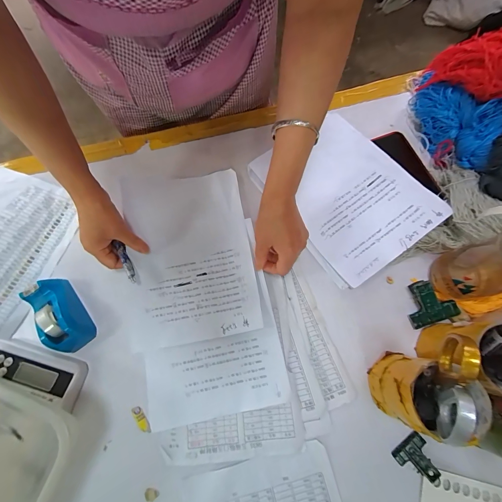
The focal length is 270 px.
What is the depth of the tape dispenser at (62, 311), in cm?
41.6
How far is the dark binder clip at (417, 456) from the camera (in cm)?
36.3
